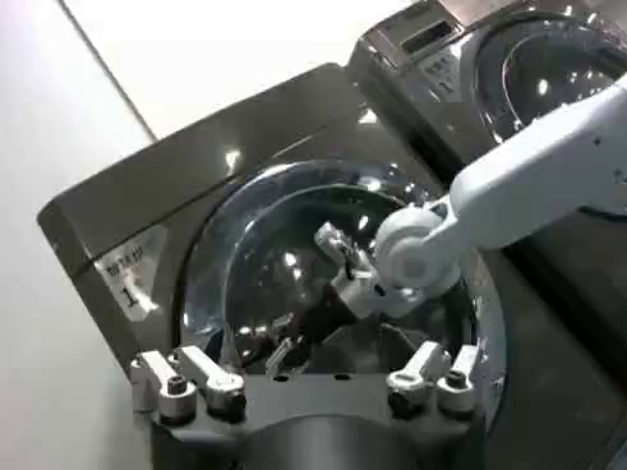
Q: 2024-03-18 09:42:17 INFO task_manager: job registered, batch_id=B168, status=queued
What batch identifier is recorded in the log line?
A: The recorded batch identifier is B168.
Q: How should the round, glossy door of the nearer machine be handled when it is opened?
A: Pull gently by its edge.
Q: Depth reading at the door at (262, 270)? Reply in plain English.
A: The depth is 69.4 cm.
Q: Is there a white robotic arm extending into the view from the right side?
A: Yes, a white robotic arm extends into the view from the right.
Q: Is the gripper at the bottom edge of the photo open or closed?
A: Open.
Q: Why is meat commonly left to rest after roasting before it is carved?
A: Resting allows the meat to retain more of its juices when it is carved.
